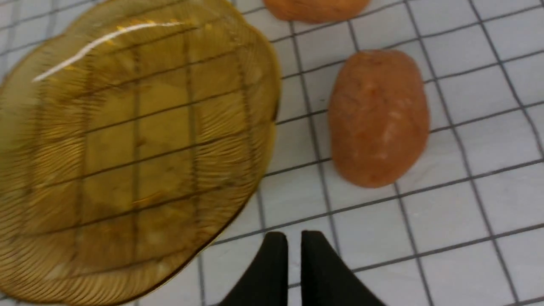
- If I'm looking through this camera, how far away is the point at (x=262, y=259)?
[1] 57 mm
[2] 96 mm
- [2] 96 mm
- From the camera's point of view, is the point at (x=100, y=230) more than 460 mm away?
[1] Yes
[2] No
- [2] No
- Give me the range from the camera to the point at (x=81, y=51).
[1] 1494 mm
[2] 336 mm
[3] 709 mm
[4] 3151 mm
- [2] 336 mm
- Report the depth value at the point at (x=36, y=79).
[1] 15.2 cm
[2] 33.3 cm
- [2] 33.3 cm
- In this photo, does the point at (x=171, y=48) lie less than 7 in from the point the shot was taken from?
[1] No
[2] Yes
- [1] No
